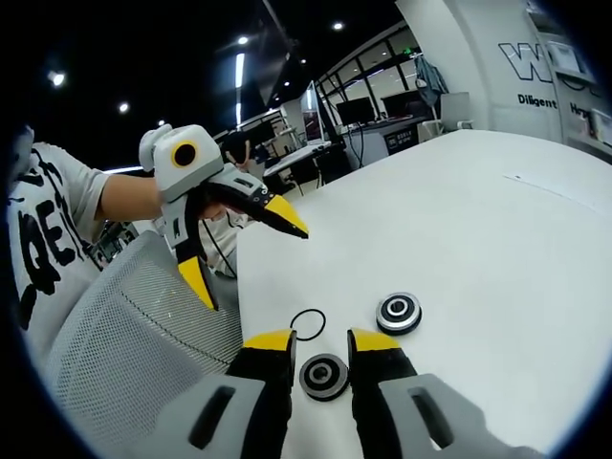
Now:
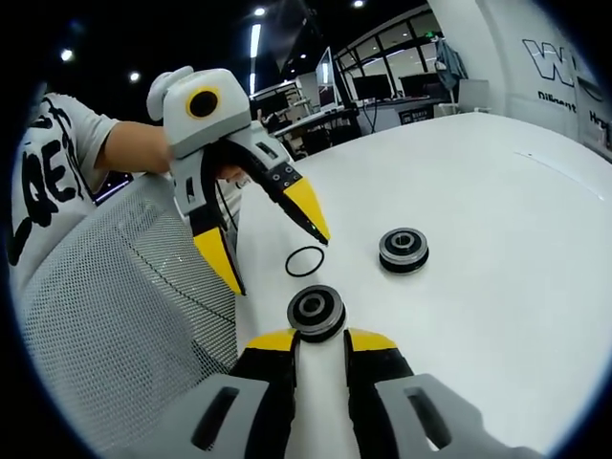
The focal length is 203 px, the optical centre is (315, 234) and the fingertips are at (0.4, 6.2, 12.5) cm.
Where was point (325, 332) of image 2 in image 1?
[334, 394]
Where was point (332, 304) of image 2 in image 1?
[338, 372]
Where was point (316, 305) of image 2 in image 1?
[325, 373]
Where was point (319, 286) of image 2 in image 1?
[325, 355]
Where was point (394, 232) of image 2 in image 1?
[389, 298]
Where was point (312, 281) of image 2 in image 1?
[317, 345]
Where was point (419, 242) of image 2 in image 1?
[412, 305]
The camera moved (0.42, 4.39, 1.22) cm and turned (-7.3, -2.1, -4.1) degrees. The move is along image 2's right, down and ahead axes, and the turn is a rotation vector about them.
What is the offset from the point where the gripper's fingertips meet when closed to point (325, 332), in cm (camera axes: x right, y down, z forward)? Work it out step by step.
Match in image 1: (334, 394)
Lens distortion: too large to triangulate
Depth ≈ 12.2 cm
Right of the camera ≈ 0.7 cm
Down from the camera ≈ 6.4 cm
From the fingertips = (right, down, depth) - fingertips = (0.7, 6.4, 12.2) - (0.4, 6.2, 12.5) = (0.3, 0.2, -0.3) cm
Would closing now pinch that exact spot? yes
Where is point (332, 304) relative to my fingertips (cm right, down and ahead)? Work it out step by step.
Match in image 1: (338, 372)
Lens distortion: too large to triangulate
Depth ≈ 13.2 cm
Right of the camera = (x - centre x) * depth / focal length = (332 - 315) * 13.2 / 203 = 1.1 cm
Down from the camera = (y - centre y) * depth / focal length = (304 - 234) * 13.2 / 203 = 4.6 cm
From the fingertips = (right, down, depth) - fingertips = (1.1, 4.6, 13.2) - (0.4, 6.2, 12.5) = (0.7, -1.6, 0.7) cm
Would closing now pinch that exact spot? maybe
